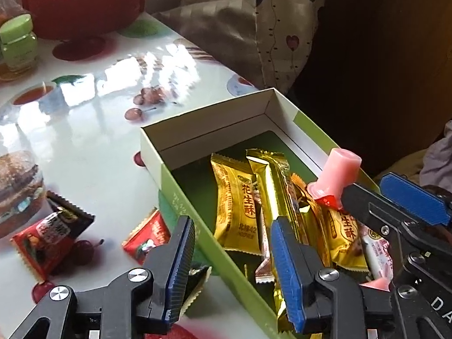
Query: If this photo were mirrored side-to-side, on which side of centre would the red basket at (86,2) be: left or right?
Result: right
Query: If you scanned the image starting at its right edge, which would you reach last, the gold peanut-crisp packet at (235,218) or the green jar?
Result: the green jar
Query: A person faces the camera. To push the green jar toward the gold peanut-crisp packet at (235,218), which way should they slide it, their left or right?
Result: left
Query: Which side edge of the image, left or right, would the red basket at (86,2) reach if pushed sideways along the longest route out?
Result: right
